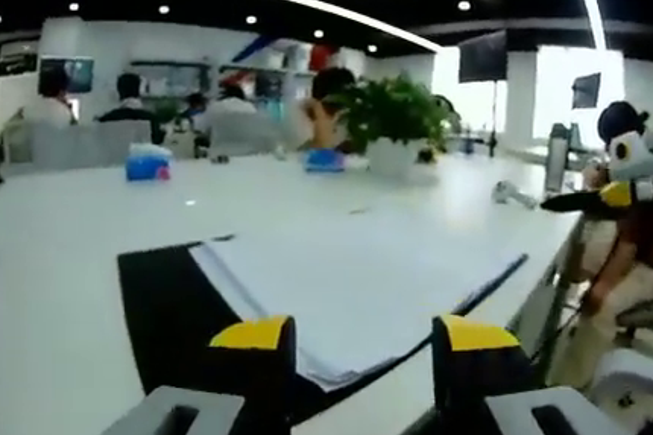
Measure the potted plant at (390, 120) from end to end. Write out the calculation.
Real size ≈ 26.1 cm
Edge pixels: (356, 148), (428, 90)
Apparent size = √((428 − 356)² + (148 − 90)²) = 92 px
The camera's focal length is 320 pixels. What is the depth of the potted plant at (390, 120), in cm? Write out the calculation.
Depth = focal length × real size ÷ apparent size = 320 × 26.1 ÷ 92 = 90.8 cm
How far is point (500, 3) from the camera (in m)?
3.975
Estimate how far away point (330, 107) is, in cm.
151.7
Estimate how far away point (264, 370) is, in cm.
7.3
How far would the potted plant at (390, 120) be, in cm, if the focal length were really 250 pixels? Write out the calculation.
Depth = focal length × real size ÷ apparent size = 250 × 26.1 ÷ 92 = 70.9 cm
